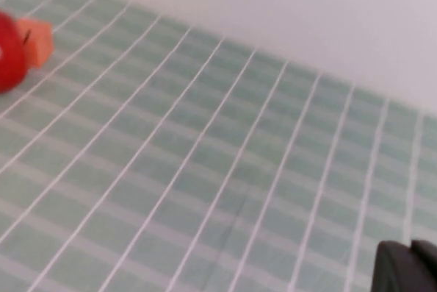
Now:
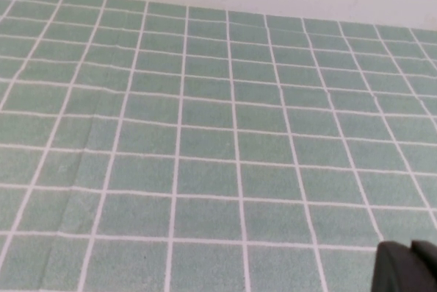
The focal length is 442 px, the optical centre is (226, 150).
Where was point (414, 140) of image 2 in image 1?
out of view
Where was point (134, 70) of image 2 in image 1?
[290, 148]
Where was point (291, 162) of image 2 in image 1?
hidden
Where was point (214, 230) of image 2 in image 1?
out of view
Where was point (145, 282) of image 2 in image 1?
out of view
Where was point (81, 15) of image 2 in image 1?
[259, 83]
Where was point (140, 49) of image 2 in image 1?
[299, 128]
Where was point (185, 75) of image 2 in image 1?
[331, 164]
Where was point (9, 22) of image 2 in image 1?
[203, 79]
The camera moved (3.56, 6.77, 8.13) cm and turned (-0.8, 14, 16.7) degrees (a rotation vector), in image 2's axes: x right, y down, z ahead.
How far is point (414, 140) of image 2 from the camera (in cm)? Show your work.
In image 1: out of view, so can't triangulate
Depth by eye ≈ 42.1 cm
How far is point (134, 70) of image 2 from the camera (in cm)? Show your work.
In image 1: (290, 148)
Lens distortion: small
Without the rotation = (290, 148) rotated by (0.8, -14, -16.7) degrees = (179, 139)
Disparity in y = 139 - 70 = 69 px
Pixels from centre = 139 - 150 = -11 px
Depth = (focal length · move down - pixels from centre · move ahead) / disparity = (442 · 6.77 - (-11) · 8.13) / 69 = (2992.34 - (-89.43)) / 69 = 3081.77 / 69 = 44.7 cm
